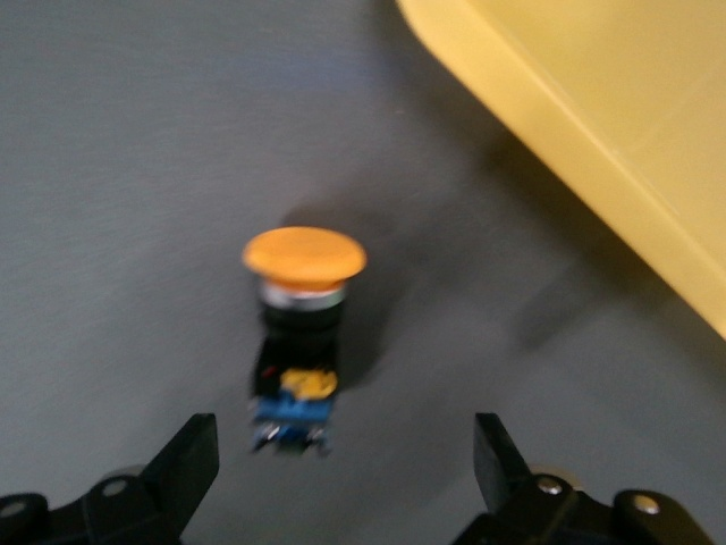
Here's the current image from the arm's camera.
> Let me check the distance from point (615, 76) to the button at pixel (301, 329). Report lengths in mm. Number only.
136
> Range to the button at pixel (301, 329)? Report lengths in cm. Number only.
14.4
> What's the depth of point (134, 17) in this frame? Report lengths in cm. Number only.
13.6
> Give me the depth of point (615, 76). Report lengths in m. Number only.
0.148
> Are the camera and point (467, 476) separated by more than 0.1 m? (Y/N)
Y
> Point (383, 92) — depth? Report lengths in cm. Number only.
14.7
